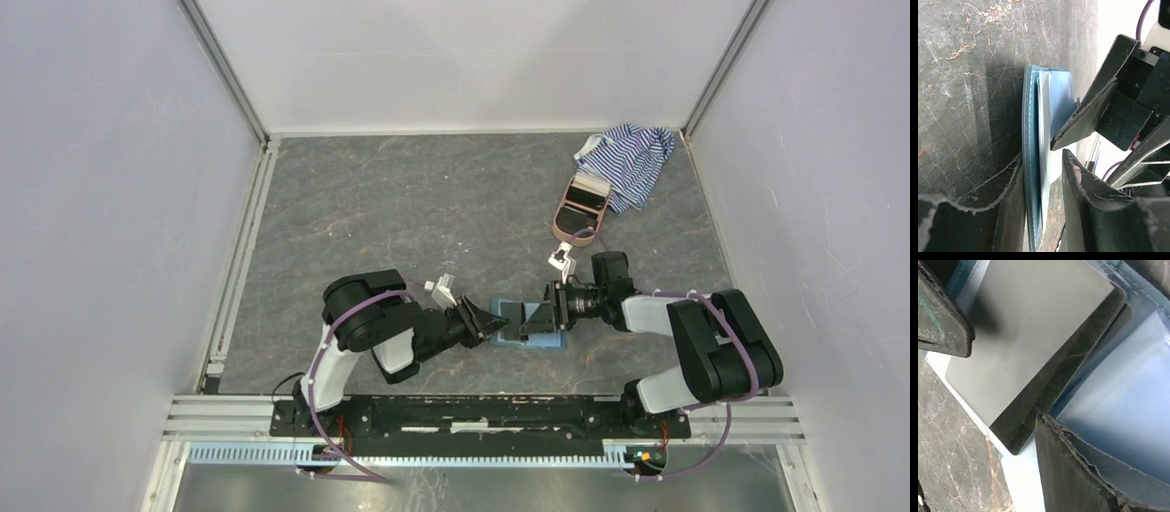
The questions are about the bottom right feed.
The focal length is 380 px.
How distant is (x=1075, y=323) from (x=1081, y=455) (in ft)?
0.168

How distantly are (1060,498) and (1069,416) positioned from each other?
0.150 feet

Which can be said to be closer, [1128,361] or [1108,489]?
[1108,489]

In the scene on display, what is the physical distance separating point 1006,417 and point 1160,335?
71 mm

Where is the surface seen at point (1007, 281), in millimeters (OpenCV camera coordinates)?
(-15, -41, 150)

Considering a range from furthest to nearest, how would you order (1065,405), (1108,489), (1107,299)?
1. (1065,405)
2. (1107,299)
3. (1108,489)

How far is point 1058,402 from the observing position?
0.152 metres

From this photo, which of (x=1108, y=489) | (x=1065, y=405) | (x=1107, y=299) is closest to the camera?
(x=1108, y=489)

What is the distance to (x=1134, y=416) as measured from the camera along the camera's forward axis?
132mm

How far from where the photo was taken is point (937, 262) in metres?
0.174

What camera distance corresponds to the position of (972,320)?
6.54 inches

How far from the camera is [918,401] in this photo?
9.77 inches

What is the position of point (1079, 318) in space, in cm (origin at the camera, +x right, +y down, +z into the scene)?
(1.1, -2.3, 13.4)

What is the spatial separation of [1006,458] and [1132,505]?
0.368 feet

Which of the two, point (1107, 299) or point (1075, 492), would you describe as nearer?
point (1075, 492)

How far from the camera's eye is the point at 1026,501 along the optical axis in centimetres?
16.6

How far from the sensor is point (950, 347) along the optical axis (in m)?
0.151

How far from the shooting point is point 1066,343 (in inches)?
5.47

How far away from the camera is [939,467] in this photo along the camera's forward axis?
233 millimetres

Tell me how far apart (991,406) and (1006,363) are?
0.023 metres

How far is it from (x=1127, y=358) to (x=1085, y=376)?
17mm

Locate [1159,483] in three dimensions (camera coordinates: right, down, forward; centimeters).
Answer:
(2.4, 2.1, 8.8)

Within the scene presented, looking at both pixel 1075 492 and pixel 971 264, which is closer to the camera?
pixel 1075 492
